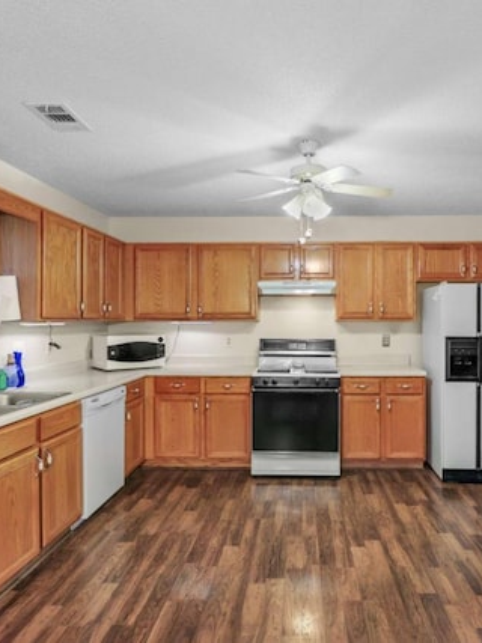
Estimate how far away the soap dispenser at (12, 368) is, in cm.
300.2
